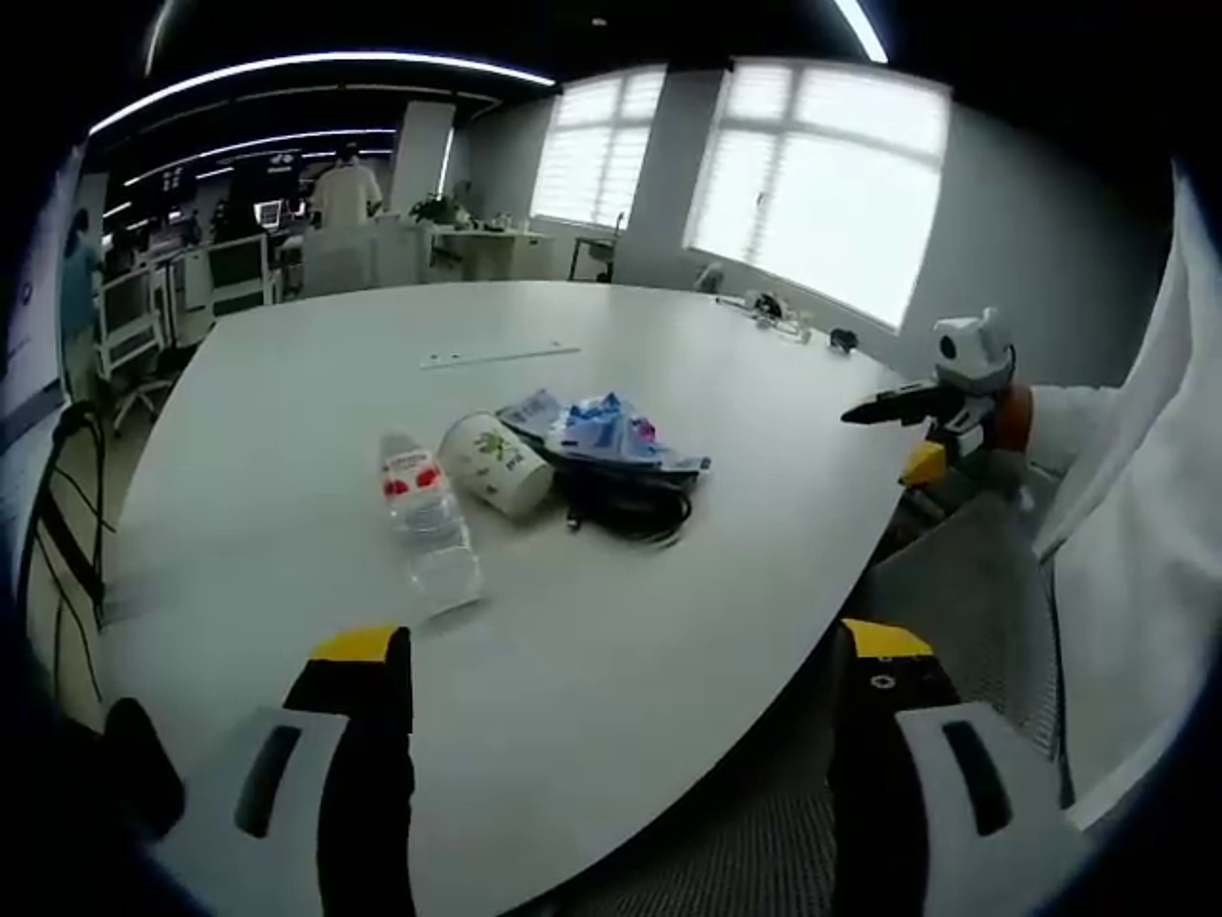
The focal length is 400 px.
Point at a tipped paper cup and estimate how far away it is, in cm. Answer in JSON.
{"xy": [495, 465], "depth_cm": 30.3}
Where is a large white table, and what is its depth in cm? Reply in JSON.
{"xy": [346, 363], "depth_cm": 49.5}
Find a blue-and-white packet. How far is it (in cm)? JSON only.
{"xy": [608, 434], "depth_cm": 34.4}
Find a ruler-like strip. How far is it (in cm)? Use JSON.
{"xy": [499, 354], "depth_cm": 62.3}
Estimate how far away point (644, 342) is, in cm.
83.5
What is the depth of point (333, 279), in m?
0.894
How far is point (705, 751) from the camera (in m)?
0.190
